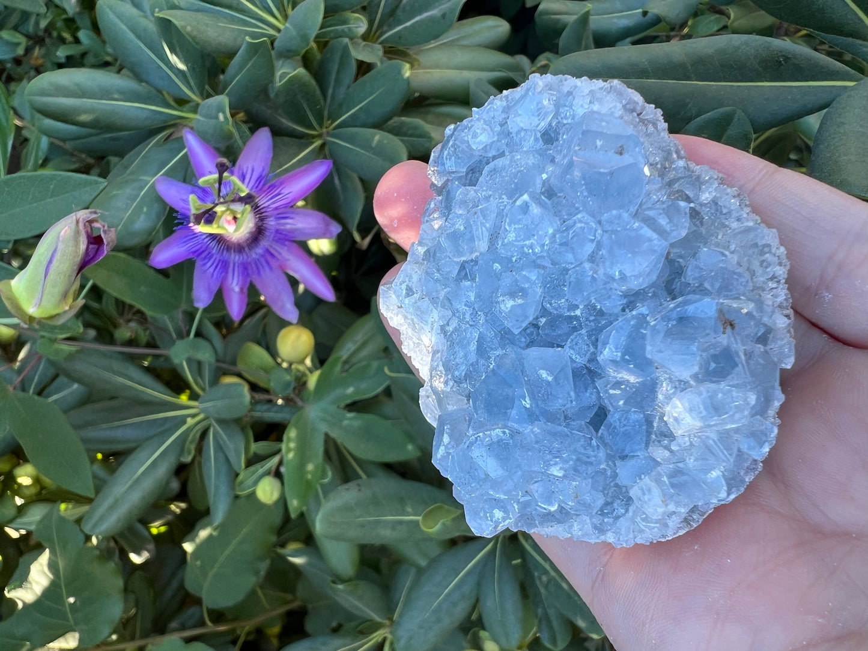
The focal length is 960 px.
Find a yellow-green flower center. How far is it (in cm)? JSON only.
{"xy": [223, 205], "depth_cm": 29.1}
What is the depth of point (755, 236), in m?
0.233
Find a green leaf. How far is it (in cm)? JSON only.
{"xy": [719, 85], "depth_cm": 28.0}
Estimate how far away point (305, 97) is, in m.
0.301
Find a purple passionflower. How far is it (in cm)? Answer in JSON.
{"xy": [245, 227], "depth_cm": 31.0}
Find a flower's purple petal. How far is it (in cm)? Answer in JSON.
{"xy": [294, 186], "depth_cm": 29.9}
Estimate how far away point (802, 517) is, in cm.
24.9
